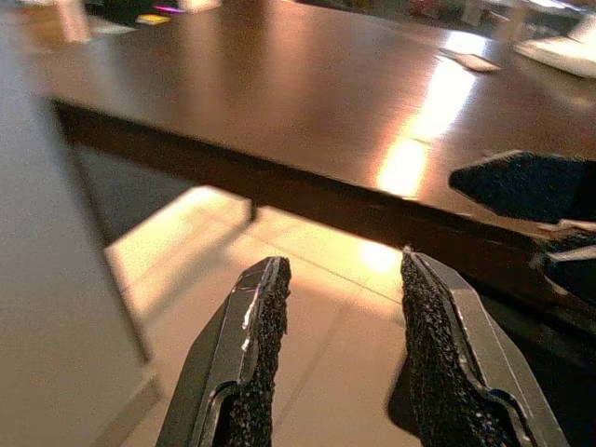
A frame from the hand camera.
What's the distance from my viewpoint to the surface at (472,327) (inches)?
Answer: 3 inches
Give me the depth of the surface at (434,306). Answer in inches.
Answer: 3 inches
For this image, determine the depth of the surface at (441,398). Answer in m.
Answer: 0.07 meters
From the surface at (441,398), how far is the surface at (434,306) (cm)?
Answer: 2 centimeters
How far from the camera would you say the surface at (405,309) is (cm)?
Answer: 10 centimeters
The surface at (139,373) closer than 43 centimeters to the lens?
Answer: no
